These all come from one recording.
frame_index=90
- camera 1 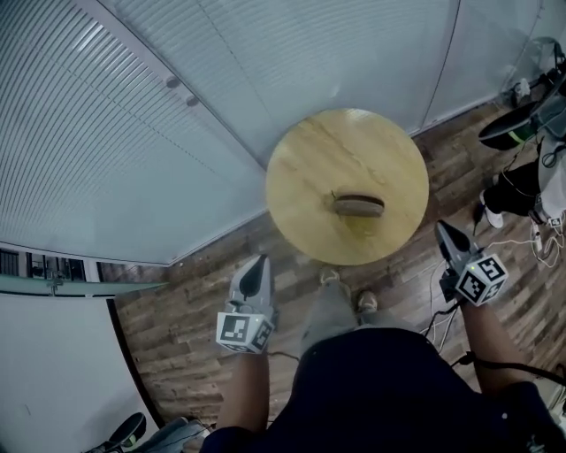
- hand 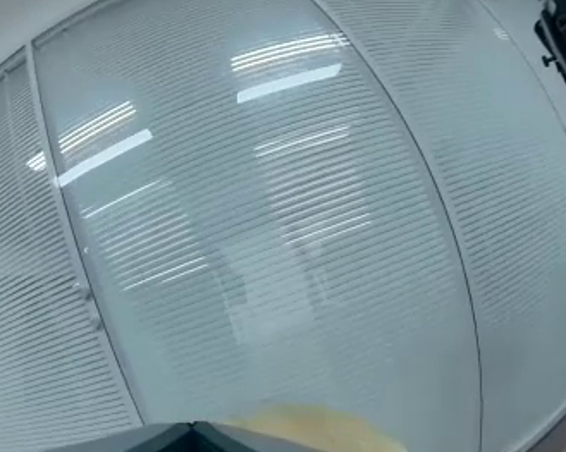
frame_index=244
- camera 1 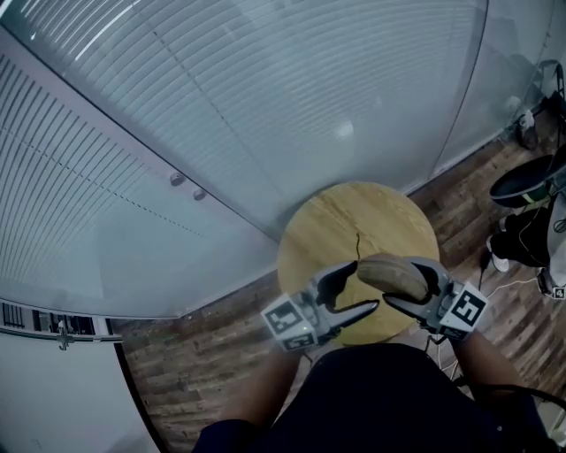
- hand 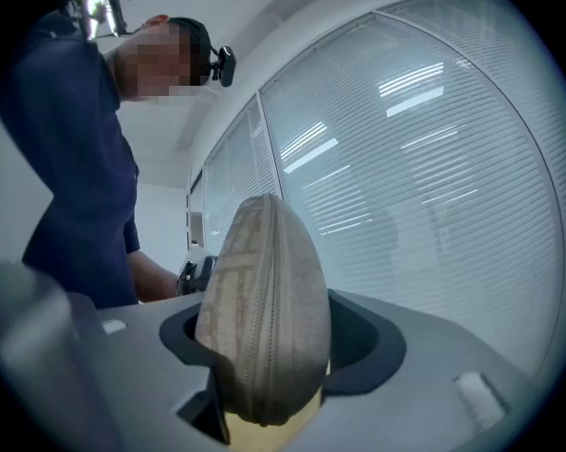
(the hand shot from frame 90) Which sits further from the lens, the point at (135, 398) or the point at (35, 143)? the point at (35, 143)
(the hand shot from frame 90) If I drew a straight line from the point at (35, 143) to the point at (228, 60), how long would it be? approximately 73.0 cm
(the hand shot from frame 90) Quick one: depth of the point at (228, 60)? approximately 82.3 cm
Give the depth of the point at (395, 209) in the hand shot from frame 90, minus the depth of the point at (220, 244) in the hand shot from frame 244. -38.3 cm
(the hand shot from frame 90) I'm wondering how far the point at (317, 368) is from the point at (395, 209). approximately 49.8 cm
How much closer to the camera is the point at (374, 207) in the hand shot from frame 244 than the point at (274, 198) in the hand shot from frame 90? 32.9 cm
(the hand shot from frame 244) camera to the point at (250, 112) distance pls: approximately 96.8 cm
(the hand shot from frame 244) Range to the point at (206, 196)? approximately 147.1 cm
